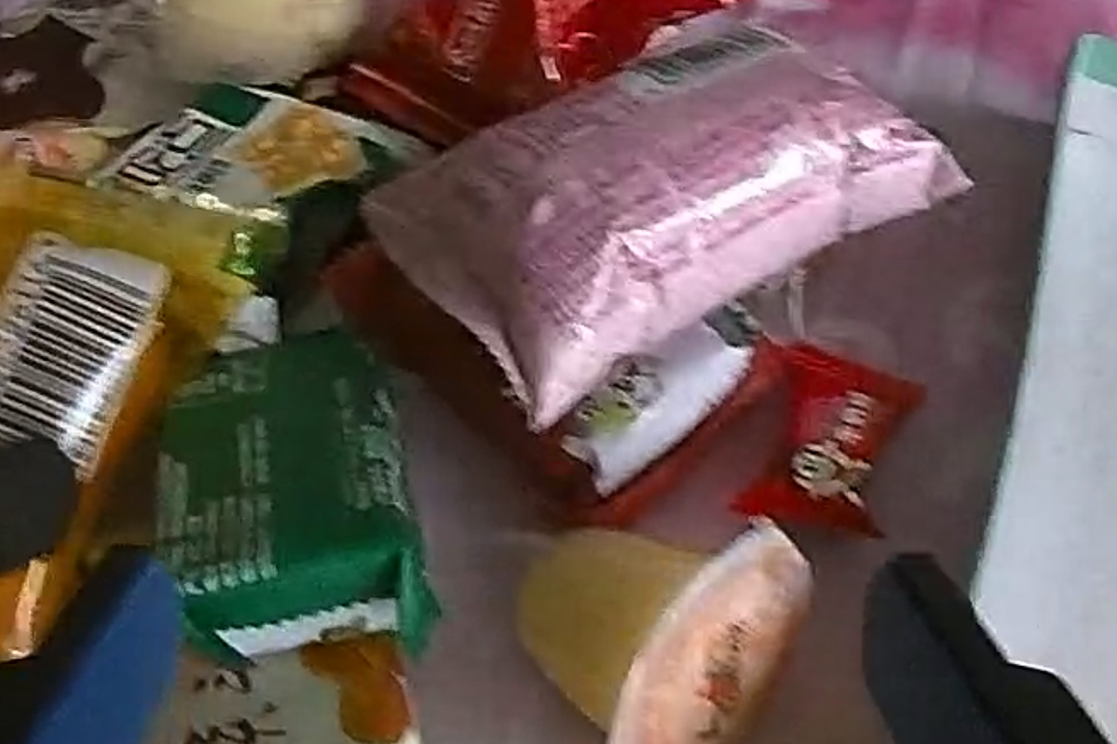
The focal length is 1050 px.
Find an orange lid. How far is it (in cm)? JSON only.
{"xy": [664, 649], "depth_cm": 14.2}
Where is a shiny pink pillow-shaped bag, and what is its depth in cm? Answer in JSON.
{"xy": [647, 223], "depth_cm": 16.5}
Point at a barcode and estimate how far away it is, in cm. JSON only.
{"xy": [34, 334], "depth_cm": 15.4}
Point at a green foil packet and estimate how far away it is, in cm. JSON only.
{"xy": [290, 487], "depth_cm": 15.8}
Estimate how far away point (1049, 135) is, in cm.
24.8
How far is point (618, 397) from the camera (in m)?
0.18
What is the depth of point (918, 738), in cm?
9.1
